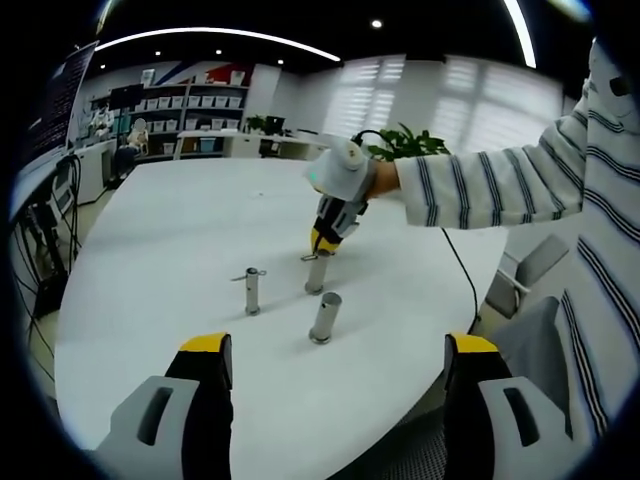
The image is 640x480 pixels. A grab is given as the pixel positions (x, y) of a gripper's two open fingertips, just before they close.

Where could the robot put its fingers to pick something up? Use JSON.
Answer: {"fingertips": [[319, 299], [333, 338]]}

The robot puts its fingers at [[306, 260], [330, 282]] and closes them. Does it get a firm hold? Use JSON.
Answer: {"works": true}

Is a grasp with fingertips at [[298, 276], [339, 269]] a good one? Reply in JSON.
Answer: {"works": true}

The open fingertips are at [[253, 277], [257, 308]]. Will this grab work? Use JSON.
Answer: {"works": true}

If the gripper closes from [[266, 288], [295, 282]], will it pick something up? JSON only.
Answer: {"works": false, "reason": "finger_hits_object"}

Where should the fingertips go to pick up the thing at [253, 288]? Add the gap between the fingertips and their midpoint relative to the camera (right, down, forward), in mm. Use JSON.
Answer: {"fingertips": [[244, 286], [263, 297]], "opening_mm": 27, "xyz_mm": [-90, 52, 222]}

